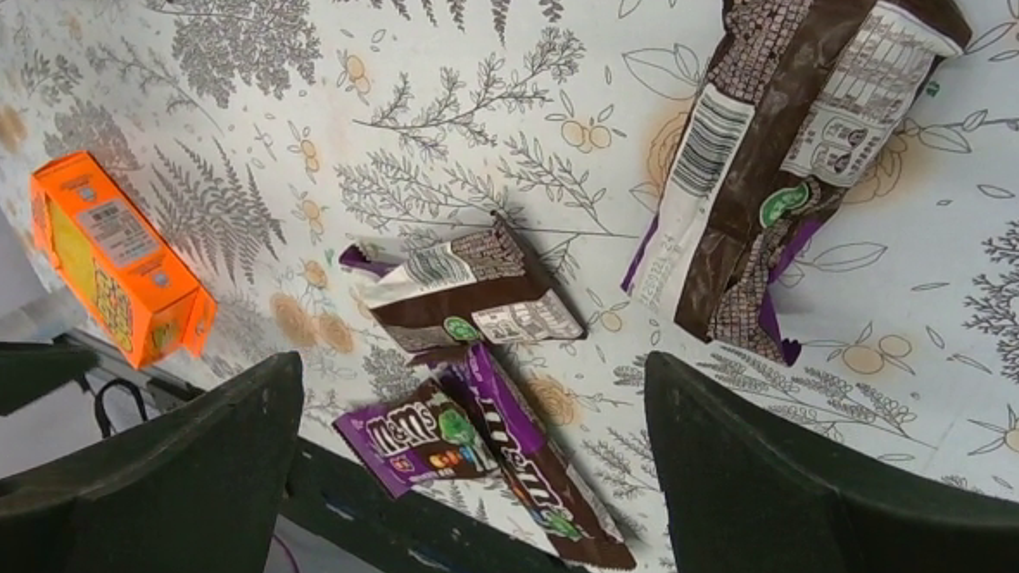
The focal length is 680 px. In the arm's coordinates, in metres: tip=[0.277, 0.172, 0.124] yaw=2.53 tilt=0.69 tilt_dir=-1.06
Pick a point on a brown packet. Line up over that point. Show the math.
Brown packet: pixel (835, 42)
Spot straight below the gripper: (653, 205)
Error right in the image ≈ 0.039 m
Error up in the image ≈ 0.057 m
Image right, in the arm's axes = (cos(yaw), sin(yaw)) = (cos(2.53), sin(2.53)) = (-0.819, 0.574)
Image up, in the arm's axes = (-sin(yaw), cos(yaw)) = (-0.574, -0.819)
Move = error right × image right + error up × image up = 0.039 × (-0.819, 0.574) + 0.057 × (-0.574, -0.819) = (-0.065, -0.024) m
Target = tip + move = (0.277, 0.172) + (-0.065, -0.024) = (0.212, 0.148) m
Length of the move = √((-0.065)² + (-0.024)²) = 0.069 m
Lined up already (within 0.02 m)? 0.069 ≥ 0.02, so no
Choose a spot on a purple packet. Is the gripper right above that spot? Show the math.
Purple packet: pixel (417, 439)
Spot straight below the gripper: (653, 205)
Error right in the image ≈ -0.110 m
Error up in the image ≈ -0.176 m
Image right, in the arm's axes = (cos(yaw), sin(yaw)) = (cos(2.53), sin(2.53)) = (-0.819, 0.574)
Image up, in the arm's axes = (-sin(yaw), cos(yaw)) = (-0.574, -0.819)
Move = error right × image right + error up × image up = -0.110 × (-0.819, 0.574) + (-0.176) × (-0.574, -0.819) = (0.191, 0.081) m
Target = tip + move = (0.277, 0.172) + (0.191, 0.081) = (0.468, 0.253) m
Length of the move = √(0.191² + 0.081²) = 0.207 m
Lined up (within 0.02 m)? 0.207 ≥ 0.02, so no
